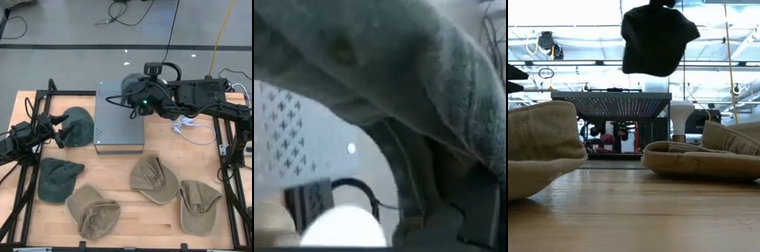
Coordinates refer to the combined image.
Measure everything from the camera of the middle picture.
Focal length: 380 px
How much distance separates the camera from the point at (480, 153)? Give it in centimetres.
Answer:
Roughly 8.9 centimetres
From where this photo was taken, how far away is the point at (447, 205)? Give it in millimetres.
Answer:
Roughly 72 millimetres
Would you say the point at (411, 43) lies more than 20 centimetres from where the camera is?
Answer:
No
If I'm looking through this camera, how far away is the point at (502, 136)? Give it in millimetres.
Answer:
Roughly 88 millimetres
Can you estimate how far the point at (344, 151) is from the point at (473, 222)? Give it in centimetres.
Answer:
Roughly 32.0 centimetres
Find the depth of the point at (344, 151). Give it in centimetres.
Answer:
Roughly 38.0 centimetres
